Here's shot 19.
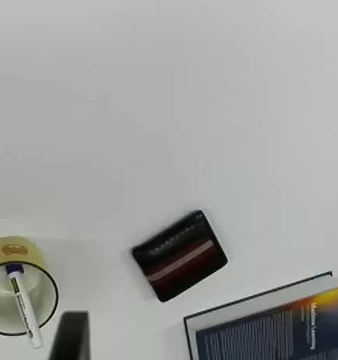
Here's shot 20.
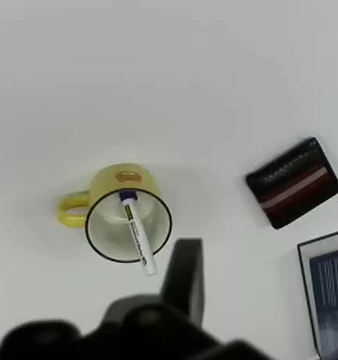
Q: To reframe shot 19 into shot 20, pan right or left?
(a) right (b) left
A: b
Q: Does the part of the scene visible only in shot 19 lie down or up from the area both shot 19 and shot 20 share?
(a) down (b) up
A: b
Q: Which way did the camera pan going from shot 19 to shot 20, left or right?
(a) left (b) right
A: a
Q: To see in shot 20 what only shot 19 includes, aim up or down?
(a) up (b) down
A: a
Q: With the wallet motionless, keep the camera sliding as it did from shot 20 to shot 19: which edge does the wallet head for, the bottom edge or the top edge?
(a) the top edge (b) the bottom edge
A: b
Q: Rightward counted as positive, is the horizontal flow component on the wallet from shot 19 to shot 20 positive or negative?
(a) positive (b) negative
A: a
